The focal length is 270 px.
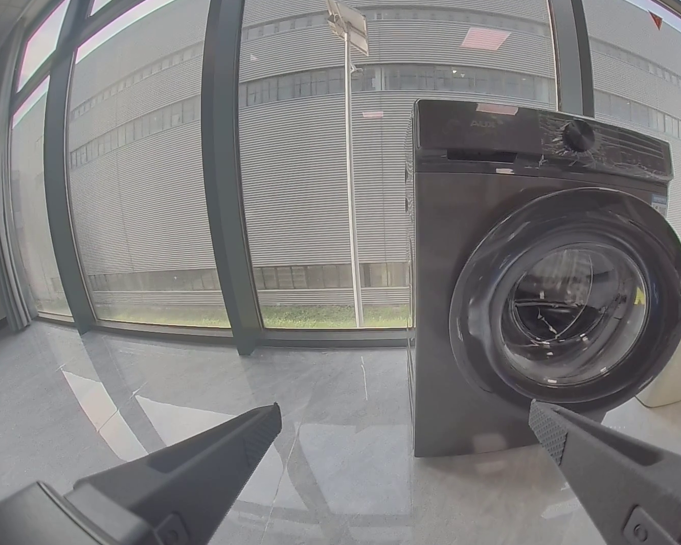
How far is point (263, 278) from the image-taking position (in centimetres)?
127.5

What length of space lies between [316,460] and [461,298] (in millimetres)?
608

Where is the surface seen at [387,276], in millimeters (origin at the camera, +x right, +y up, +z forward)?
(203, -17, 1152)

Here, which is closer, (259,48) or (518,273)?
(518,273)

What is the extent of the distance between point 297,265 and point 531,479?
116.0cm

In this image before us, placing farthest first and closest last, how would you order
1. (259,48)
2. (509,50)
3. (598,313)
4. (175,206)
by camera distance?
(175,206)
(259,48)
(509,50)
(598,313)

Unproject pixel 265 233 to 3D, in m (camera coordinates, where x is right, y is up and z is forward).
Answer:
(-0.342, 0.174, 1.204)

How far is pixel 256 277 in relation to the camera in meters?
1.277

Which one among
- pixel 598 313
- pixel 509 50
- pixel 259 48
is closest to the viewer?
pixel 598 313

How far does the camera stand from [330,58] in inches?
36.33

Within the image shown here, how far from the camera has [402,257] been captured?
1.110m

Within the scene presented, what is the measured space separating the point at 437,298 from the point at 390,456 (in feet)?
1.649

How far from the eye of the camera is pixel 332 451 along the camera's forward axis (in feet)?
2.253

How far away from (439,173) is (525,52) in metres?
1.026

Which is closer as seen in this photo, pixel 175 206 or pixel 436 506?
pixel 436 506

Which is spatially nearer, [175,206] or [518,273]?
[518,273]

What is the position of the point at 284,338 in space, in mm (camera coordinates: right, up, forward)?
(-271, -311, 1259)

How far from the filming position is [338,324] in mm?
1273

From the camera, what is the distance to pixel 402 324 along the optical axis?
120.8 cm

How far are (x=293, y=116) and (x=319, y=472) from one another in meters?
1.253

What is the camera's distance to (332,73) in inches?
37.01

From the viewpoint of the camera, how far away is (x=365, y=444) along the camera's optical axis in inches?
27.32

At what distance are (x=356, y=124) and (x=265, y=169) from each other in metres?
0.429
